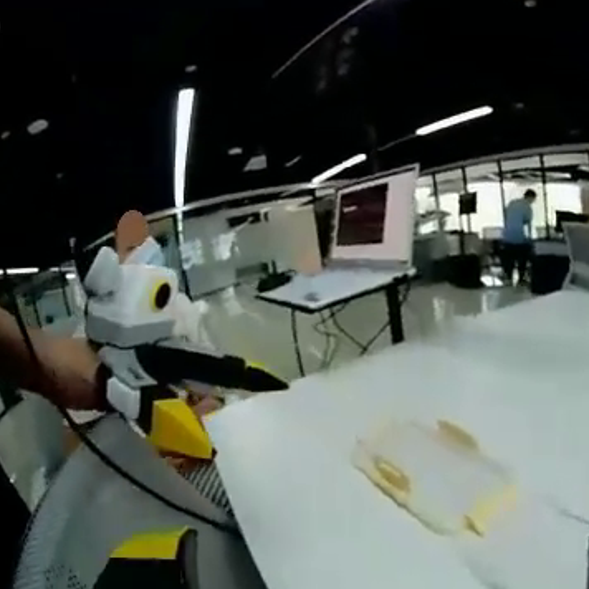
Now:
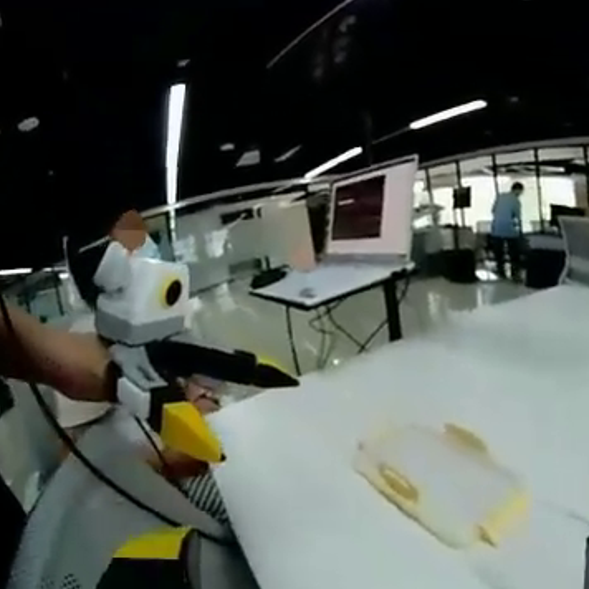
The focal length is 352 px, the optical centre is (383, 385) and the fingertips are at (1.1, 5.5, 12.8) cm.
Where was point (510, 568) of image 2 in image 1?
[500, 559]
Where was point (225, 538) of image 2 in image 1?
[228, 526]
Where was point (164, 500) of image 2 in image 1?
[174, 488]
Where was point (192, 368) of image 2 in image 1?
[181, 373]
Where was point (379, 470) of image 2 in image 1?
[375, 464]
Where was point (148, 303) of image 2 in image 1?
[138, 306]
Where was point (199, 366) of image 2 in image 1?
[188, 371]
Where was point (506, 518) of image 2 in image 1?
[494, 508]
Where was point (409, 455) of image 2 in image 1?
[404, 451]
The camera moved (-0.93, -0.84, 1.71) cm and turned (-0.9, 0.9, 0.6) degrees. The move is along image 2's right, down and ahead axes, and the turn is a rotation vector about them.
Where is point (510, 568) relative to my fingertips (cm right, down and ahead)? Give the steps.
Same point in image 1: (500, 559)
Lens distortion: too large to triangulate
Depth by eye ≈ 24.2 cm
Right of the camera ≈ 10.2 cm
Down from the camera ≈ 14.7 cm
Offset = (right, down, depth) − fingertips = (10.2, 14.7, 24.2) − (1.1, 5.5, 12.8) = (9.1, 9.2, 11.4) cm
Is that point where the fingertips would close? no
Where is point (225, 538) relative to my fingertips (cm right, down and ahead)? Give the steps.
Same point in image 1: (228, 526)
Lens distortion: too large to triangulate
Depth by eye ≈ 30.5 cm
Right of the camera ≈ -15.9 cm
Down from the camera ≈ 15.5 cm
Offset = (right, down, depth) − fingertips = (-15.9, 15.5, 30.5) − (1.1, 5.5, 12.8) = (-17.0, 10.0, 17.7) cm
Is that point where the fingertips would close? no
